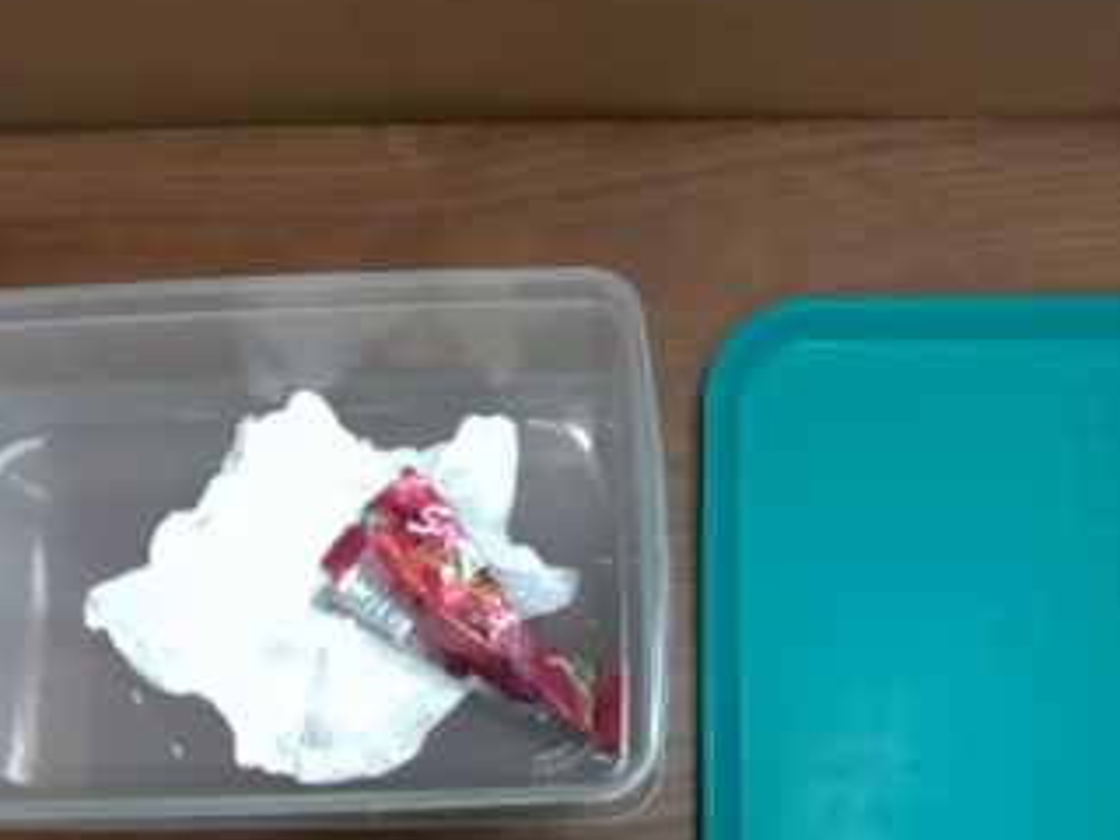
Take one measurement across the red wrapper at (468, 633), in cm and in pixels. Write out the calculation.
Physical span ≈ 11.1 cm
Opposite edges: (359, 521), (560, 726)
Apparent span = √((560 − 359)² + (726 − 521)²) = 287 px
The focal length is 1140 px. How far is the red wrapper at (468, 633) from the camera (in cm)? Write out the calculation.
Depth = focal length × physical span ÷ apparent span = 1140 × 11.1 ÷ 287 = 44.1 cm
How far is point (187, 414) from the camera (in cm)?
49.8
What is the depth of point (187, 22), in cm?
47.4
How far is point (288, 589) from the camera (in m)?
0.46
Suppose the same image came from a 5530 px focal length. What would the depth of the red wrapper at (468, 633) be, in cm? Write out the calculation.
Depth = focal length × physical span ÷ apparent span = 5530 × 11.1 ÷ 287 = 213.9 cm
